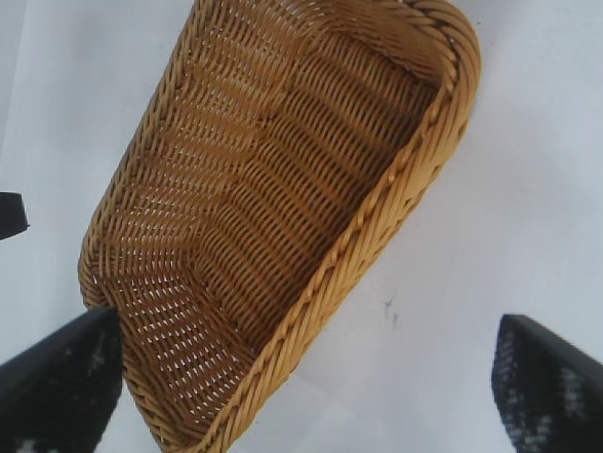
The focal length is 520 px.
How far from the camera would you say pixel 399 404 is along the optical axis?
30.7cm

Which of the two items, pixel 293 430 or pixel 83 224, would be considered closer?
pixel 293 430

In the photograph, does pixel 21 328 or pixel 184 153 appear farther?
pixel 21 328

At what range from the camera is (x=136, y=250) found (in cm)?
39.0

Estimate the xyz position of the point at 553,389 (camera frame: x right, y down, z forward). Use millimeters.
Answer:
(46, 30, 98)

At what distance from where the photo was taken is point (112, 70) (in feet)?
1.670

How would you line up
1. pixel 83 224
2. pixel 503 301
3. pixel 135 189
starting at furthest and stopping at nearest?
1. pixel 83 224
2. pixel 135 189
3. pixel 503 301

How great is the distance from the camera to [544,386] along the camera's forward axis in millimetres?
101

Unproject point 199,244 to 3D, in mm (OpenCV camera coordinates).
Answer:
(-80, 14, 412)

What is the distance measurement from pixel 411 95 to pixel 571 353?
0.230 m

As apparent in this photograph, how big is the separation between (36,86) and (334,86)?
0.419 m

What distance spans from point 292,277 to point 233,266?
0.181 ft

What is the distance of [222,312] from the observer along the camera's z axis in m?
0.387

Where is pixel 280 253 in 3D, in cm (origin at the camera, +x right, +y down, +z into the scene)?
(-1.4, 1.8, 36.3)

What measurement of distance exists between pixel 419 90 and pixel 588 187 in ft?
0.341

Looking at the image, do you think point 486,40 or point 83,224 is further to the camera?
point 83,224

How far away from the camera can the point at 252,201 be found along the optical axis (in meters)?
0.381

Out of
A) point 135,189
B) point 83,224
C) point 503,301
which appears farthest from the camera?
point 83,224

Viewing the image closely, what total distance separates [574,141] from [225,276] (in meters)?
0.246

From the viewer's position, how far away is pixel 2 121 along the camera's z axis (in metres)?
0.639

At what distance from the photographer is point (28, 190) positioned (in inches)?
23.34

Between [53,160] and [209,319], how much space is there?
300 mm

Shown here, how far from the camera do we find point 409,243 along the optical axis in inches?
12.06
